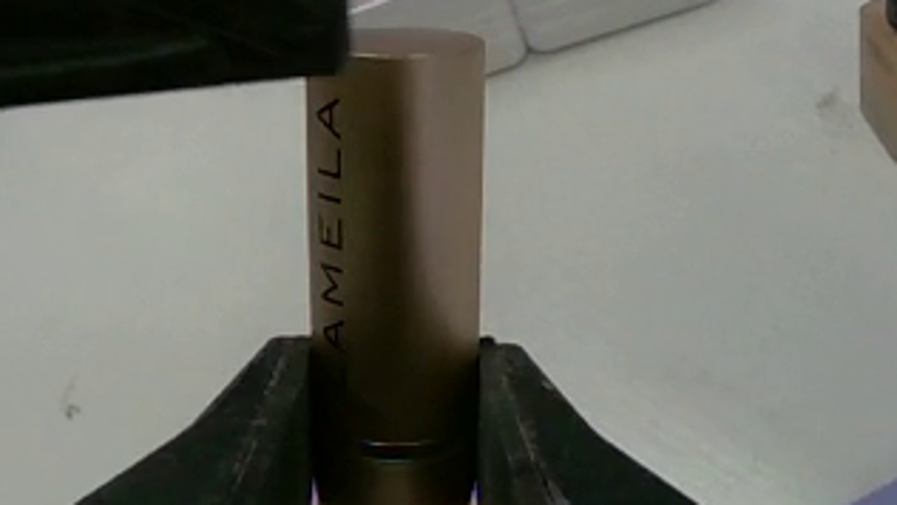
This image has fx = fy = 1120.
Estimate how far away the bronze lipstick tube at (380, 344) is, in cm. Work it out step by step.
True size ≈ 2.0 cm
Opposite edges: (313, 344), (478, 344)
Size in pixels = 478 - 313 = 165 px
Distance = focal length × true size / size in pixels = 1120 × 2.0 / 165 = 13.6 cm
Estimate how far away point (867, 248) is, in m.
0.420
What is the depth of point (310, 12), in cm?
9.9
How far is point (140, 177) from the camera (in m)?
0.568
